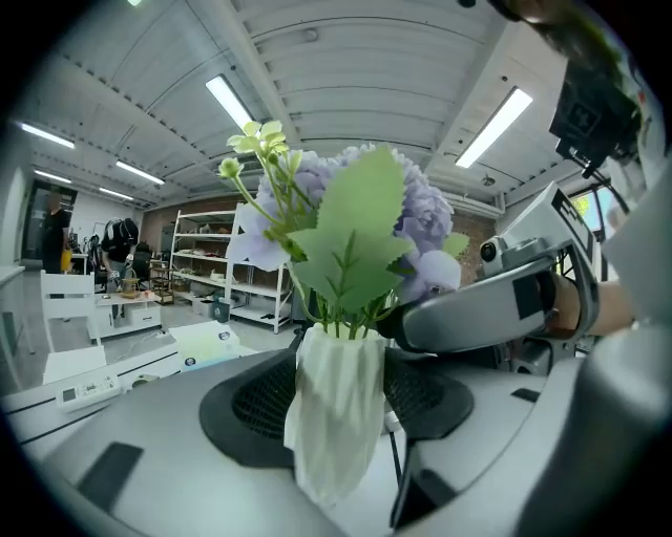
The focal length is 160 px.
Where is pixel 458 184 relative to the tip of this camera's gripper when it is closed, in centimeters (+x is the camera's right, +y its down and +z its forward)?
(215.4, -162.4, 214.3)

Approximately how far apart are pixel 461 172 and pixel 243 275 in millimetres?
4275

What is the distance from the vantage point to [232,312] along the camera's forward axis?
2.299 m

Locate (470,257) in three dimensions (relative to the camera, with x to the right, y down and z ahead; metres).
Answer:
(2.526, -0.256, 2.511)

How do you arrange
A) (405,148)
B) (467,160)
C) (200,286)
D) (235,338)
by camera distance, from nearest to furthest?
(235,338), (467,160), (405,148), (200,286)

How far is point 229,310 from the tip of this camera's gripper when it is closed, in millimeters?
2859

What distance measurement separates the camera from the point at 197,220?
111.47 inches

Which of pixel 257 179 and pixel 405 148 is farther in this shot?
pixel 257 179

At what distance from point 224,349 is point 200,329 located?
0.079 metres

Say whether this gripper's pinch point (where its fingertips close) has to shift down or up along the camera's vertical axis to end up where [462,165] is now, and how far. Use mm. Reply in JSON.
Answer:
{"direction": "up", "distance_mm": 1334}

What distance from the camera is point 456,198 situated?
6.954ft

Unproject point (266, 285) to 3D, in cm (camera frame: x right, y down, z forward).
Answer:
(-133.8, 27.9, 279.2)

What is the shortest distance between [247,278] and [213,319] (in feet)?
3.194

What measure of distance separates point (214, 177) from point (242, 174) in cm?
114.2

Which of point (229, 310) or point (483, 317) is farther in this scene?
point (229, 310)

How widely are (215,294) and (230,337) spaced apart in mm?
3287

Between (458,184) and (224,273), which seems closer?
(458,184)

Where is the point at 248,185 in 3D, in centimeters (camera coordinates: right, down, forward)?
(-178.9, -171.1, 269.0)

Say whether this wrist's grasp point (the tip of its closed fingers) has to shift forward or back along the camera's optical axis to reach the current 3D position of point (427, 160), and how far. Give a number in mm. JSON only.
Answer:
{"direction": "forward", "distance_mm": 1705}

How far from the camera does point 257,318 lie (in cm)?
224.7

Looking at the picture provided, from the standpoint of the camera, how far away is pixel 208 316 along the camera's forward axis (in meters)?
2.123

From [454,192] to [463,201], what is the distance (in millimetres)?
557

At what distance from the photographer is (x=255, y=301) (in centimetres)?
276.9

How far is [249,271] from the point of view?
281.3 cm

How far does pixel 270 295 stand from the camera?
2.237 metres

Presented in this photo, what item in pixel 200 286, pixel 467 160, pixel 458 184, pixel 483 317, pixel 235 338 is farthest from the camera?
pixel 200 286

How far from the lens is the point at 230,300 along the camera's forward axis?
2.290 metres
